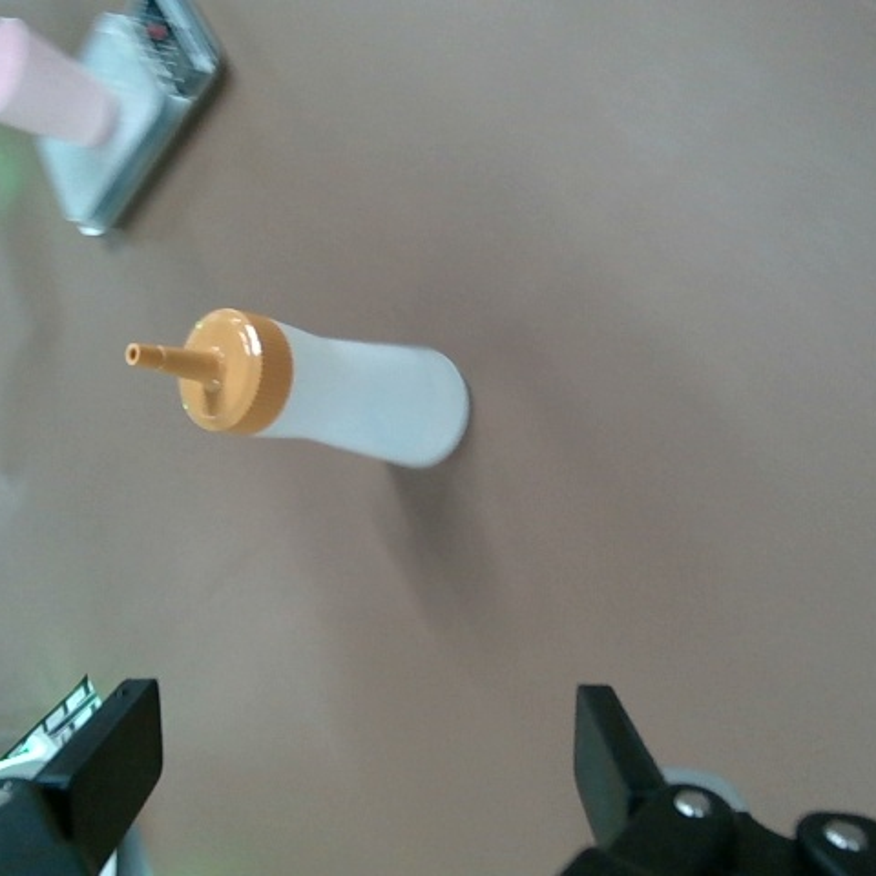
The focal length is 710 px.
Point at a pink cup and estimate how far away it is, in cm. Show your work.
Pixel: (24, 83)
Opposite edges: (29, 130), (54, 48)
Span in pixels = √((54 − 29)² + (130 − 48)²) = 86 px
Actual span ≈ 6.7 cm
Depth = focal length × actual span / span in pixels = 710 × 6.7 / 86 = 55.3 cm
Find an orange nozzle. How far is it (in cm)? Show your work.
Pixel: (199, 365)
Opposite edges: (125, 354), (223, 370)
Span in pixels = √((223 − 125)² + (370 − 354)²) = 99 px
Actual span ≈ 3.8 cm
Depth = focal length × actual span / span in pixels = 710 × 3.8 / 99 = 27.3 cm
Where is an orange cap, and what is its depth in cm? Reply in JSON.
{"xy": [236, 365], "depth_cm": 28.8}
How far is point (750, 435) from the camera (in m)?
0.320
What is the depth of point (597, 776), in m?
0.130
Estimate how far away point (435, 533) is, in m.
0.412
